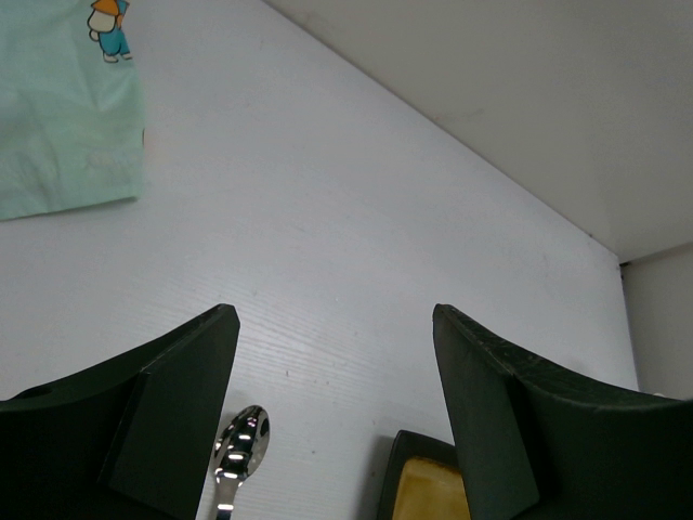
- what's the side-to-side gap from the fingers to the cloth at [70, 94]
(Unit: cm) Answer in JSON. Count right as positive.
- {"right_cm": -22.6}
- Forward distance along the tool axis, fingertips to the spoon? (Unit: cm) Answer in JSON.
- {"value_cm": 1.7}
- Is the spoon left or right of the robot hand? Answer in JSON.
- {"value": "left"}
